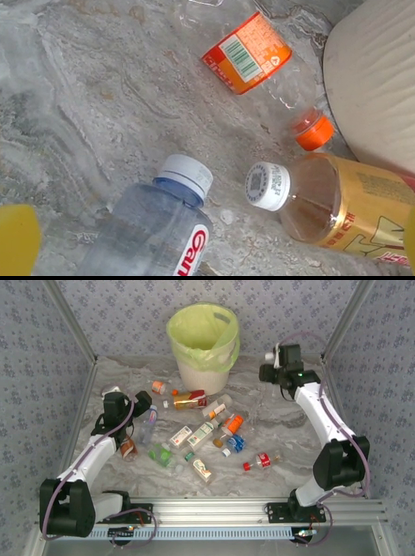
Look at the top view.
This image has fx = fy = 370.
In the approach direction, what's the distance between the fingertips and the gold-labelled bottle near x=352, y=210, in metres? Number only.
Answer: 0.112
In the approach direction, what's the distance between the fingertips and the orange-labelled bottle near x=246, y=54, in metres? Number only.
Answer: 0.177
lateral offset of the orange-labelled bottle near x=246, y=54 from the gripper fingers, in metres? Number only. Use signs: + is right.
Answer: 0.018
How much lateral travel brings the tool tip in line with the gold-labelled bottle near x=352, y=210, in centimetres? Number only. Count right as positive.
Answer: 8.6
